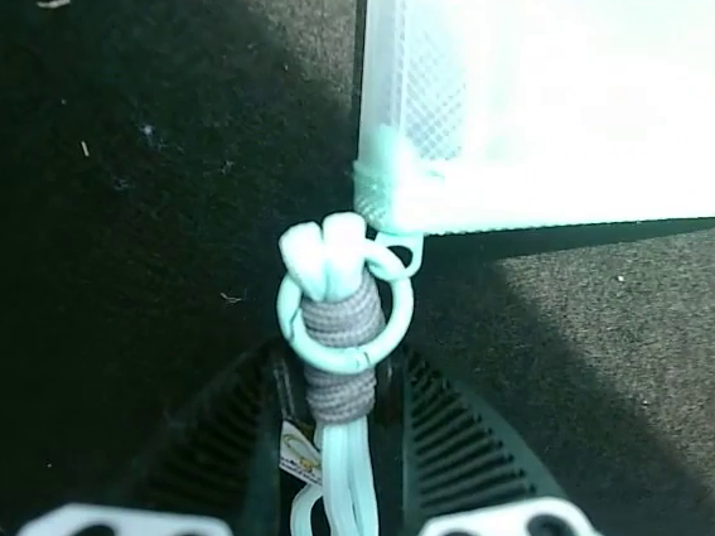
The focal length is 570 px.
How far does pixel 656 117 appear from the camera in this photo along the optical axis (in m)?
0.140

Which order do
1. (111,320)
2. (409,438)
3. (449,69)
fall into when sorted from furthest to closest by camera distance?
1. (111,320)
2. (449,69)
3. (409,438)

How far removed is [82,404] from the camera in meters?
0.181

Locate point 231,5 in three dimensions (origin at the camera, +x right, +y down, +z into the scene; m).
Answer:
(-0.031, -0.064, 0.140)

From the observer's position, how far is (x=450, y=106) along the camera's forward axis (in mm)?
128

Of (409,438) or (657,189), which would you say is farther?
(657,189)

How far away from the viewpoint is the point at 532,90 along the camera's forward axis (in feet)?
0.436

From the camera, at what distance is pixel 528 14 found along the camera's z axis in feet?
0.422

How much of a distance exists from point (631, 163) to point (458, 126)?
4.6cm

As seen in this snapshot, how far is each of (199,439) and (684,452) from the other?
16.9 cm

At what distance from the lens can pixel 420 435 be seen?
0.322ft

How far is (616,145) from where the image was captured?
14.0 centimetres

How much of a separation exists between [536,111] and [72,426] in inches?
6.54

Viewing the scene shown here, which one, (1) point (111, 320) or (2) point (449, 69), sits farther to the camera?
(1) point (111, 320)

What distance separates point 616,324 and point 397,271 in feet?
0.303

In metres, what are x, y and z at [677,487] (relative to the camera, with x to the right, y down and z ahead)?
(0.109, 0.074, 0.196)

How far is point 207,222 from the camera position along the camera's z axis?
0.525 feet

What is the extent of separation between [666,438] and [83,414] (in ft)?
0.614

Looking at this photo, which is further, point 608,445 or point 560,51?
point 608,445

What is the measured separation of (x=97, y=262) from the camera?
164 millimetres

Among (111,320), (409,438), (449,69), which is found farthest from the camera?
(111,320)

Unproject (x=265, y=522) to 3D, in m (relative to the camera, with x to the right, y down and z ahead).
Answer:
(-0.014, 0.039, 0.089)
